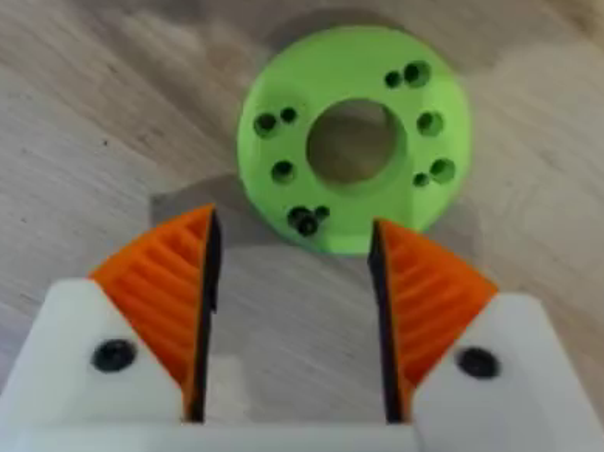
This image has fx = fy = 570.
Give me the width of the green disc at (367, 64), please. The green disc at (367, 64): about 8.8 centimeters.
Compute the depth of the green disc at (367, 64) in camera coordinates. 20.7 centimeters, roughly.
